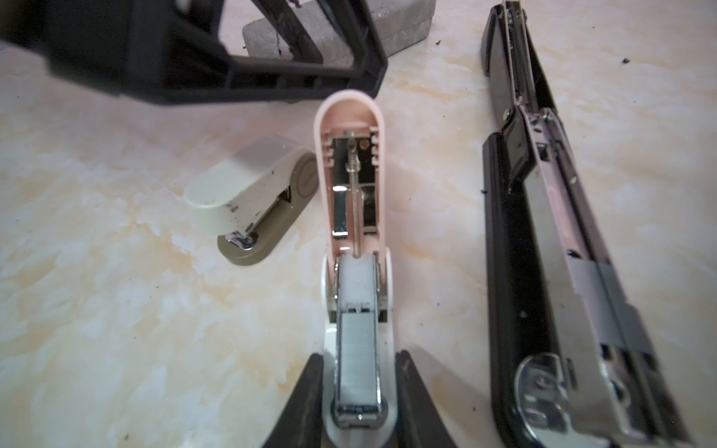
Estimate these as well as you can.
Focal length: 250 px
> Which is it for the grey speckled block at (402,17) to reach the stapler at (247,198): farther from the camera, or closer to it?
closer
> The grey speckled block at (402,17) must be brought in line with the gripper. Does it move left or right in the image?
left
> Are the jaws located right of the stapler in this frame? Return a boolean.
True
